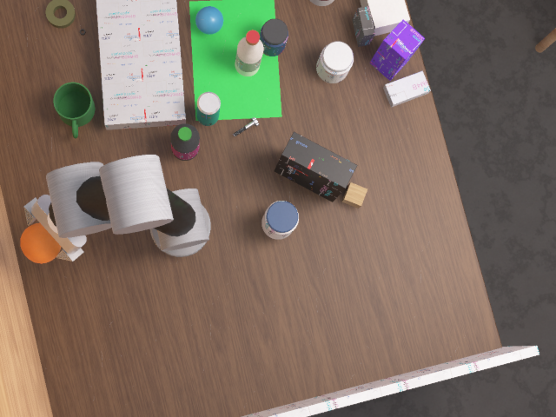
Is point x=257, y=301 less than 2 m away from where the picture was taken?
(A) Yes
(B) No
B

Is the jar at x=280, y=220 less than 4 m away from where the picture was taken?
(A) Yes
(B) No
A

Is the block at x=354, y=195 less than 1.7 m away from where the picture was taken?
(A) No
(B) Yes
A

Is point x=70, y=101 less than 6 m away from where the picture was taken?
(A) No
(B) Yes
B

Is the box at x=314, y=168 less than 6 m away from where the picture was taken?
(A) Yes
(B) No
A

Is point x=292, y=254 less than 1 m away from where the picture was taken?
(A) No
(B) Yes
A

